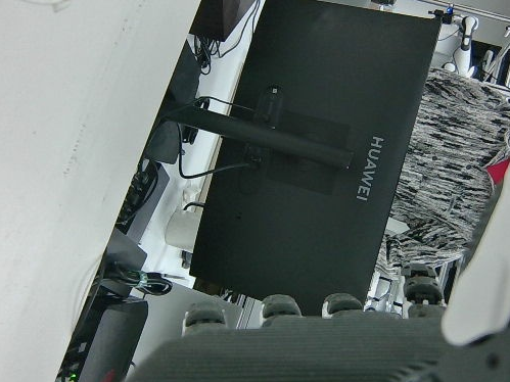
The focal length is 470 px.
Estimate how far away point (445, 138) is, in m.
1.344
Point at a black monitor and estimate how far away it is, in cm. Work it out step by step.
Position in the image: (333, 73)
Edge pixels: (247, 295), (327, 3)
Size in pixels = √((327 − 247)² + (295 − 3)²) = 303 px
Physical size ≈ 52.4 cm
Distance from the camera = focal length × physical size / size in pixels = 470 × 52.4 / 303 = 81.3 cm
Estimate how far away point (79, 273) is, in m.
0.557
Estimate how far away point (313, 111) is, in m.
0.803
